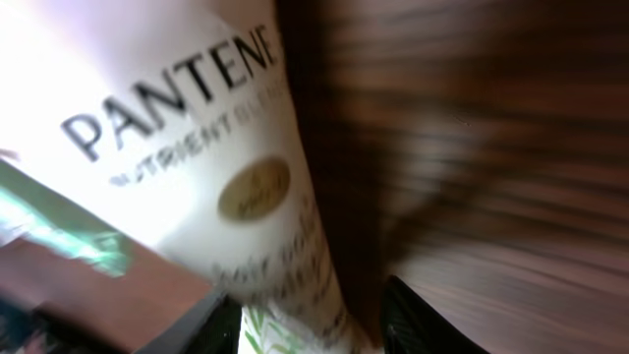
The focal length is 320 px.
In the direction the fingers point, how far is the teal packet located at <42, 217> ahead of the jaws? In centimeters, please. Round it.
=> Around 4 cm.
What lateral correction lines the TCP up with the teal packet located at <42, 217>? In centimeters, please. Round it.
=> 11 cm left.
